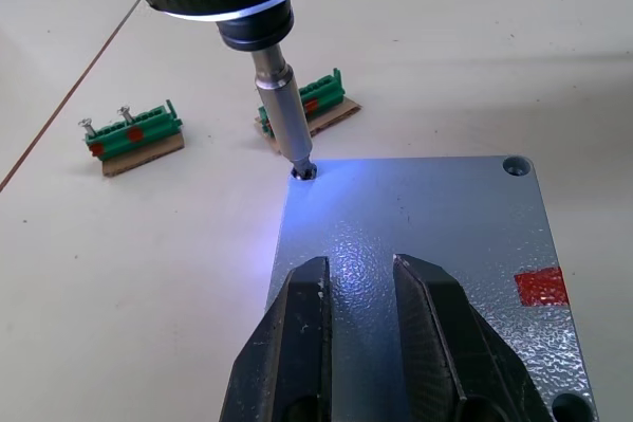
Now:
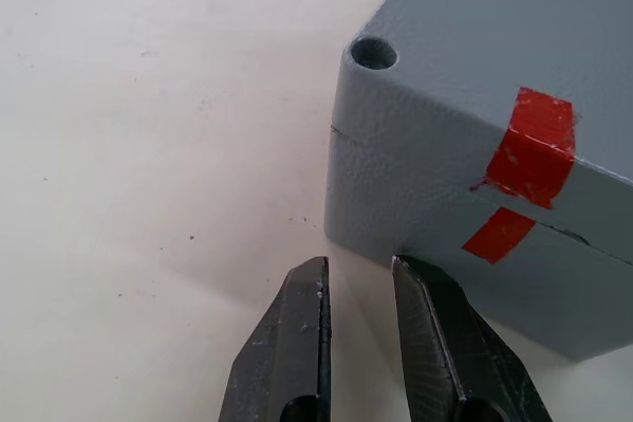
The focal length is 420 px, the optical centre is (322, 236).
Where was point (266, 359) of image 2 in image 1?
on the gripper
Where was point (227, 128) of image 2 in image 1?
[197, 351]
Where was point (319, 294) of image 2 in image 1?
on the gripper
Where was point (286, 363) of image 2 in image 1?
on the gripper
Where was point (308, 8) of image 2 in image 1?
[229, 207]
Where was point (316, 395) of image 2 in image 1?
on the gripper
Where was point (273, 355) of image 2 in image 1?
on the gripper
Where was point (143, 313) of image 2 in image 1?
out of view
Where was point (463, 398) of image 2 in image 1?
on the gripper
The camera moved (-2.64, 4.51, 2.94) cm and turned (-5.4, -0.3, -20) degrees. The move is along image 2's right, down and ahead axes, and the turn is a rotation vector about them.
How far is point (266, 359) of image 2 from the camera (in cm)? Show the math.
Match in image 1: it moves with the camera, so can't triangulate
Depth by eye ≈ 6.6 cm
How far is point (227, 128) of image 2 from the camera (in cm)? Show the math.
Match in image 1: (197, 351)
Lens distortion: small
With the camera's turn undone = (197, 351) rotated by (5.4, 0.3, 20) degrees = (177, 262)
Shift in y = 262 − 128 = 134 px
Pixels from centre = 262 − 236 = 26 px
Depth = (focal length × move down − pixels from centre × move ahead) / shift = (420 × 4.51 − 26 × 2.94) / 134 = (1894.2 − 76.44) / 134 = 1817.76 / 134 = 13.6 cm
